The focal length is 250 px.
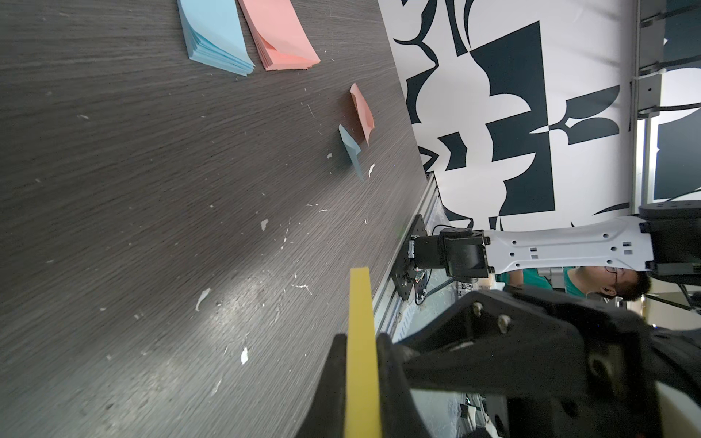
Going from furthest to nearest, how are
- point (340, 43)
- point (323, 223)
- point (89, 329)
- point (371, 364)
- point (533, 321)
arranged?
point (340, 43), point (323, 223), point (89, 329), point (533, 321), point (371, 364)

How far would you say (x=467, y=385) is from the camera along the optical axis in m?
0.090

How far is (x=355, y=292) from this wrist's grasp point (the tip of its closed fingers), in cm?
2.0

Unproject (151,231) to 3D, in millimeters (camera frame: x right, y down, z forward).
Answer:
(-134, 13, 159)

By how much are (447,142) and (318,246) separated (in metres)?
0.540

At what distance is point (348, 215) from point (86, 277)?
25.7 centimetres

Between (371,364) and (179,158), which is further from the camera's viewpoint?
(179,158)

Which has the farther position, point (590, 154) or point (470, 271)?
point (590, 154)

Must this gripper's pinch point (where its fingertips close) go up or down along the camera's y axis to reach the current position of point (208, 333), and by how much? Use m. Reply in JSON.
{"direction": "down", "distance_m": 0.034}

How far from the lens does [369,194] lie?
0.408 metres

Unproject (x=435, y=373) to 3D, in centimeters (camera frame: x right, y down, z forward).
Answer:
(3.0, 5.8, 9.3)

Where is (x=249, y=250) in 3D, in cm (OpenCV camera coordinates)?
(-9.5, 3.3, 21.6)

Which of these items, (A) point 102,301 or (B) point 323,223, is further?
(B) point 323,223

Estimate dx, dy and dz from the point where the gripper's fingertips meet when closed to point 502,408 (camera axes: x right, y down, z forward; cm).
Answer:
(7.8, 4.9, 3.6)

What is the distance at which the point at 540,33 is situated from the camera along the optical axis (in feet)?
1.658

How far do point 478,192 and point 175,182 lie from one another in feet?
2.370

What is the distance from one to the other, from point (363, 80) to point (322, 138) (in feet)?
0.606

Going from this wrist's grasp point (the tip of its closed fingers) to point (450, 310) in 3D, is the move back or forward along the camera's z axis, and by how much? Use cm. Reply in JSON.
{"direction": "forward", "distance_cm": 3.6}

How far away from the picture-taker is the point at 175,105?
0.180 metres

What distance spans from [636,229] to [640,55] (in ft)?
1.159

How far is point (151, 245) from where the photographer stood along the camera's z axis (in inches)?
6.24

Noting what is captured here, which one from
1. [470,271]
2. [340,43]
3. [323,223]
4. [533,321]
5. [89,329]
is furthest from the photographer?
[470,271]

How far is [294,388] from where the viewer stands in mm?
237

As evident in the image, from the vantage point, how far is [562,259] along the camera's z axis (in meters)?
0.361

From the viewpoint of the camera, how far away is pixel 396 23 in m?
0.607

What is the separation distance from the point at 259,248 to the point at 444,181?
63.5 cm

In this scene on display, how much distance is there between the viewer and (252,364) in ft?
0.674
